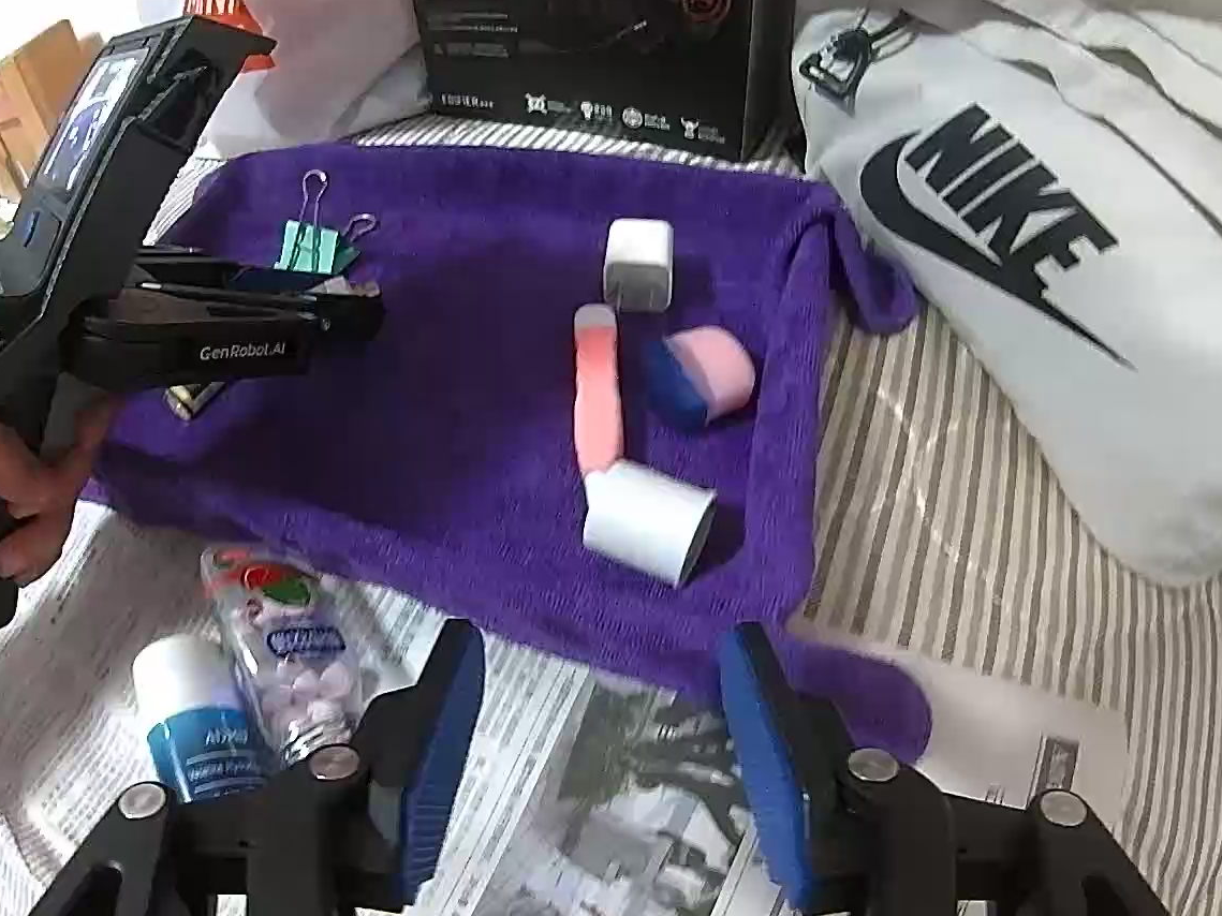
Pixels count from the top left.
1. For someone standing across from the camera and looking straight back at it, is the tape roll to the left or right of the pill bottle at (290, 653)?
left
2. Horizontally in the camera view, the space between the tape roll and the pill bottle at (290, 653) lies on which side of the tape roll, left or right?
left
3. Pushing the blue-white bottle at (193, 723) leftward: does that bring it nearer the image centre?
no
